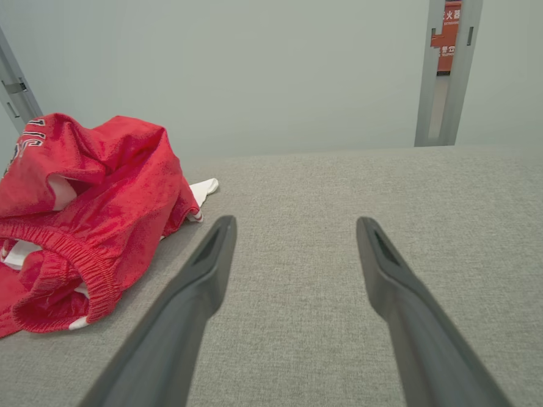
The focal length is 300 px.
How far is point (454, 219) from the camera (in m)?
0.274
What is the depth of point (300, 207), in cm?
32.3
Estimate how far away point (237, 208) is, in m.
0.339
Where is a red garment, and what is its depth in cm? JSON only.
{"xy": [74, 220], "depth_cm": 24.2}
